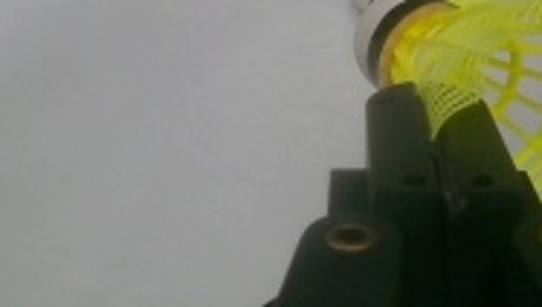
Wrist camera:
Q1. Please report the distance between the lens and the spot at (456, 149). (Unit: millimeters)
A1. The spot at (456, 149) sits about 90 mm away.

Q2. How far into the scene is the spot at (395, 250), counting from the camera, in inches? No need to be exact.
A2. Maybe 3 in.

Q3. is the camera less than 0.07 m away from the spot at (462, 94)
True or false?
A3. False

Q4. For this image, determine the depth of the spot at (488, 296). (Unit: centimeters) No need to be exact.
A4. Roughly 8 cm from the viewpoint.

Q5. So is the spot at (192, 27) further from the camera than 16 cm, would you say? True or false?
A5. True

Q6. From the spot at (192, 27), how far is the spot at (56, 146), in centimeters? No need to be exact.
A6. ~9 cm

